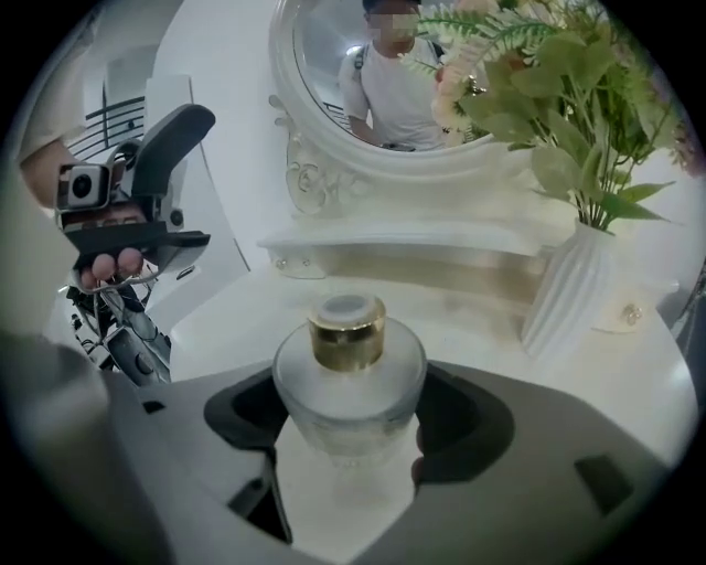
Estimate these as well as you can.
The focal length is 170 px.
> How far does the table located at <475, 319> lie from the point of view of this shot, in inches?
6.4 in
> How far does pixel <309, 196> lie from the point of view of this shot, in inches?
13.3 in
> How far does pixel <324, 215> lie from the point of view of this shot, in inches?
13.7 in
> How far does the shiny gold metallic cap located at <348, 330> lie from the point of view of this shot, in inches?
2.1 in
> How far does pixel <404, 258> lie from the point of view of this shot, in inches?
11.9 in
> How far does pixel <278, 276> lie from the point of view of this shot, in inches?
14.5 in
